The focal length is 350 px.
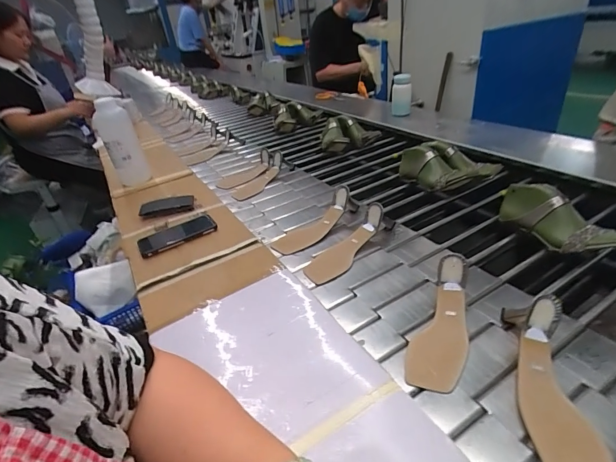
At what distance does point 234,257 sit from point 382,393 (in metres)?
0.376

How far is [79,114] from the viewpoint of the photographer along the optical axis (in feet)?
5.836

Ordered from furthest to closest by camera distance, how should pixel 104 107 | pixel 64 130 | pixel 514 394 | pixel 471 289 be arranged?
pixel 64 130 → pixel 104 107 → pixel 471 289 → pixel 514 394

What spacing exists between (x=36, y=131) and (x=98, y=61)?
47.8 cm

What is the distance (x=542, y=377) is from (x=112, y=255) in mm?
975

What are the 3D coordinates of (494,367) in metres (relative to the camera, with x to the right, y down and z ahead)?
(0.255, 0.186, 0.471)

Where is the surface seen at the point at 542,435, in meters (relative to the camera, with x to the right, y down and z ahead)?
(0.265, 0.231, 0.390)

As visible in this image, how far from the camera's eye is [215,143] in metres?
1.411

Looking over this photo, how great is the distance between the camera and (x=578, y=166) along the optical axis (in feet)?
3.510

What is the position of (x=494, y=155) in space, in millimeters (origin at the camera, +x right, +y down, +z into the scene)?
(482, -195, 890)

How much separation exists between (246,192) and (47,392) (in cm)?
85.5

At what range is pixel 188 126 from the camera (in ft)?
5.811

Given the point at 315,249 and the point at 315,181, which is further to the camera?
the point at 315,181

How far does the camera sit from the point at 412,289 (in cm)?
61.0

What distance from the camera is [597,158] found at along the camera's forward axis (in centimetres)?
105.2

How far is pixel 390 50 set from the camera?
6.329 feet

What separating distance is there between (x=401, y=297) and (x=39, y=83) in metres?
1.986

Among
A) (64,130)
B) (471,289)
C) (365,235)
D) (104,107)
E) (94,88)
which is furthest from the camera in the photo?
(64,130)

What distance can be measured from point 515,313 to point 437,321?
111mm

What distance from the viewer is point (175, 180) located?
41.35 inches

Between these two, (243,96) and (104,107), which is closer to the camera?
(104,107)

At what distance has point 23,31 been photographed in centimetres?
151.8

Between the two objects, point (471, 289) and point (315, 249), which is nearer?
point (471, 289)
